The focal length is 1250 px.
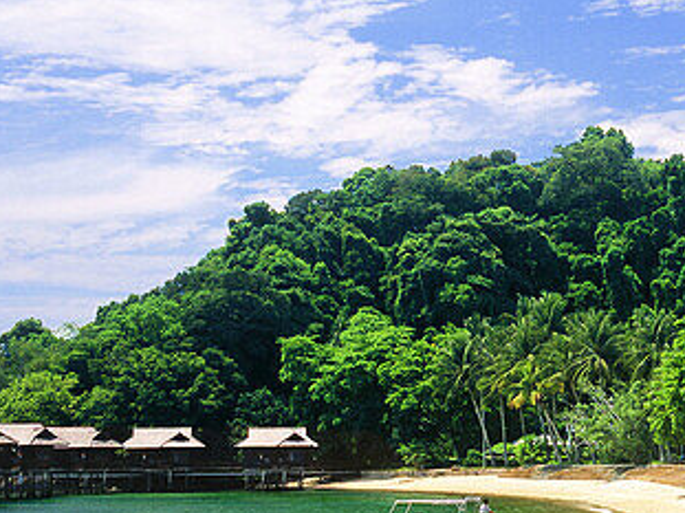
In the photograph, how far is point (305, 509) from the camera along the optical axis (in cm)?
6981

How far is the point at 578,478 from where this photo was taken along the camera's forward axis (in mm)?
76902

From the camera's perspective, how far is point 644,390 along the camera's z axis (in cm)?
7088

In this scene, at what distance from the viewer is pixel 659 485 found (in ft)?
207

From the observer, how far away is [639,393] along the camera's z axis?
70986 millimetres

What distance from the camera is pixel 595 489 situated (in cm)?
6820

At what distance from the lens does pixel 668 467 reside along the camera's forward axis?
65790mm
